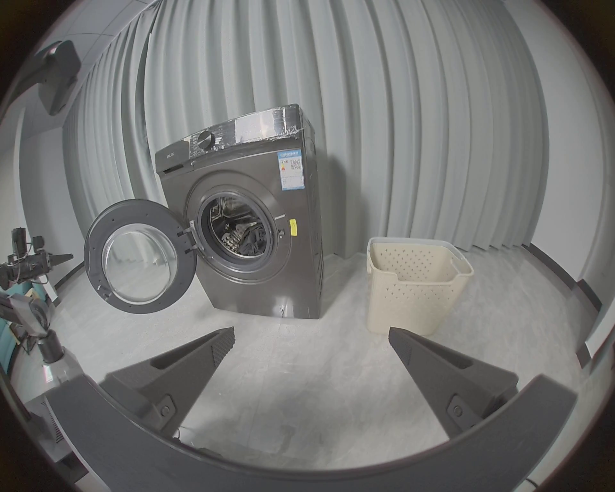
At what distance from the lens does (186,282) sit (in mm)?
606

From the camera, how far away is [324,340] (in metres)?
0.663

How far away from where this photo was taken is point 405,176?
90.9 cm

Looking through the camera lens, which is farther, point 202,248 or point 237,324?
point 237,324

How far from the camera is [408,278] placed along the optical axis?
0.735 meters

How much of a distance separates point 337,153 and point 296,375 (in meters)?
1.112

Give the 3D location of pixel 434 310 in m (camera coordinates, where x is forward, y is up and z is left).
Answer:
(0.513, -0.247, -0.480)

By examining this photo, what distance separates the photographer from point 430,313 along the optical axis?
1.715 feet

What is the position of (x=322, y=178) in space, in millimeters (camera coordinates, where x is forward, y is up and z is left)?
(983, 410, -92)

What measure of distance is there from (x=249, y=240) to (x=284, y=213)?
0.926 feet

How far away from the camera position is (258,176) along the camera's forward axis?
1.544 ft

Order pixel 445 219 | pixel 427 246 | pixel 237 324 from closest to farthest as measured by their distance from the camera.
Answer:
pixel 427 246 → pixel 237 324 → pixel 445 219

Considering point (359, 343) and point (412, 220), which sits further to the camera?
point (412, 220)

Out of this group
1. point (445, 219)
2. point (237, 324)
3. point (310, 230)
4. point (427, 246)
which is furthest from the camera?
point (445, 219)

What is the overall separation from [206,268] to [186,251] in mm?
138

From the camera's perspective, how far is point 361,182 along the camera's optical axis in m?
0.998

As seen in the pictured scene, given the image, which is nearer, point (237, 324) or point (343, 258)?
point (237, 324)

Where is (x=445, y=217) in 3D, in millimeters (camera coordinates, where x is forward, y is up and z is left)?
(984, 206, -994)

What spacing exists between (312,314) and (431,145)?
1193 millimetres

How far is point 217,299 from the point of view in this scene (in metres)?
0.796

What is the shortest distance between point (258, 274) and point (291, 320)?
0.991 feet

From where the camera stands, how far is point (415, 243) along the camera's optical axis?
0.661 meters

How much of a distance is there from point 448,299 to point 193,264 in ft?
3.312
